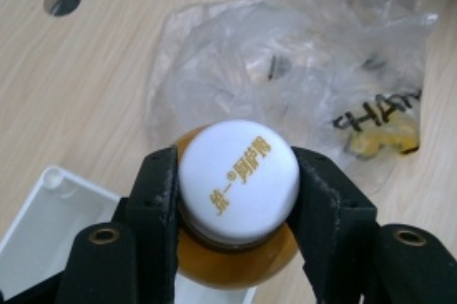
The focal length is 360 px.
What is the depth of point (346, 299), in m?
0.078
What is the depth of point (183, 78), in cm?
33.1
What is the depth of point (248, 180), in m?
0.089
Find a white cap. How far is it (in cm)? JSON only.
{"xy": [238, 166], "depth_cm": 9.0}
